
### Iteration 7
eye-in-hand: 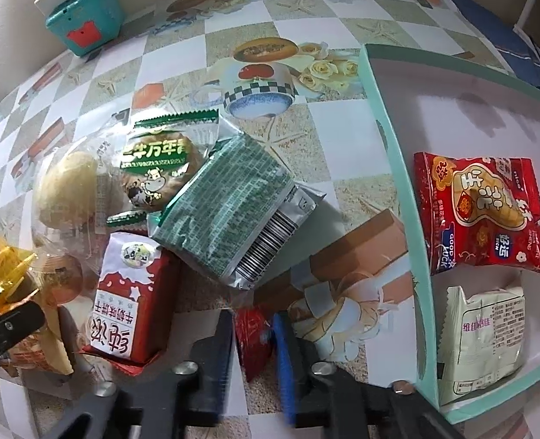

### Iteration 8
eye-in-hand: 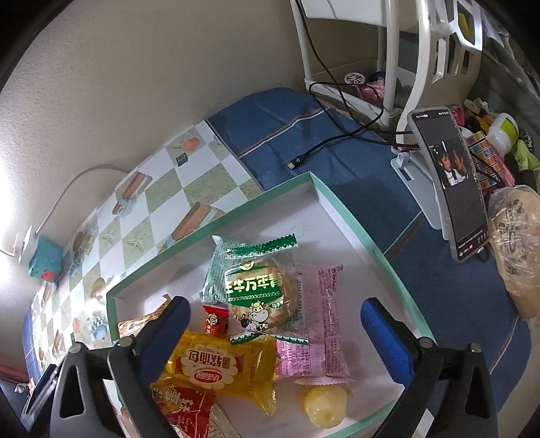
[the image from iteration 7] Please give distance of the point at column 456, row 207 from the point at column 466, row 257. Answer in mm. 27 mm
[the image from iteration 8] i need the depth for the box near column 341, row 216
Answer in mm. 194 mm
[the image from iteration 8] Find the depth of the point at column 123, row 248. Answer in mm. 260 mm
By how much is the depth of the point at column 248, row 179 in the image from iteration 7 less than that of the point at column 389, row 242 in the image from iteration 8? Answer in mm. 74 mm
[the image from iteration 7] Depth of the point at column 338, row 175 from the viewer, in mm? 154 mm
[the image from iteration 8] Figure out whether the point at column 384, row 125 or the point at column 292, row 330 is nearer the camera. the point at column 292, row 330
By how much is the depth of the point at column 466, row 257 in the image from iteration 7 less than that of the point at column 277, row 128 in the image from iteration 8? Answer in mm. 183 mm
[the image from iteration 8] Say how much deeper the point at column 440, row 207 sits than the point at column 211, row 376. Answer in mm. 37 mm
